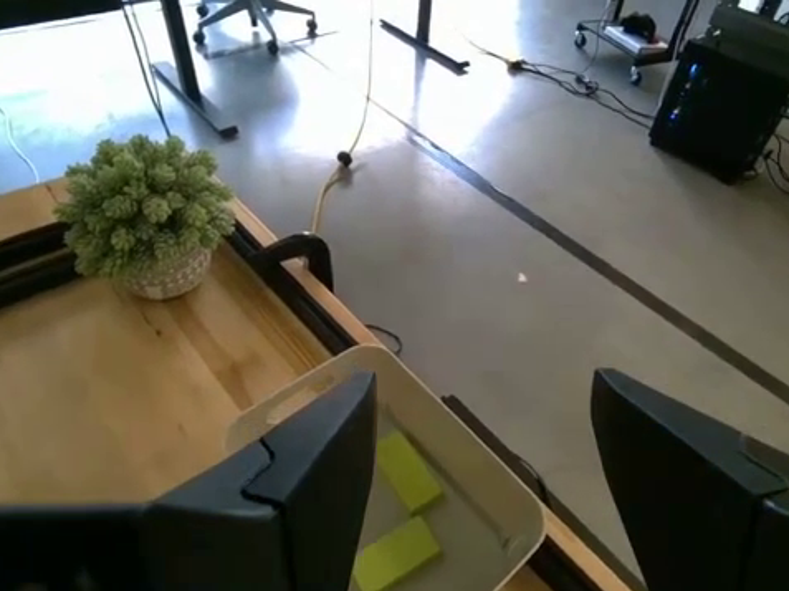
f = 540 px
From the camera's view, does the fuzzy green plant add to the count of things on the gripper's right side?
No

Starting above the fuzzy green plant, does the gripper need to move left in the image to reach the yellow-green block at (402, 464)?
No

Tearing strips off a print of this image starting at its bottom, which of the yellow-green block at (402, 464) or the fuzzy green plant is torn away first?
The yellow-green block

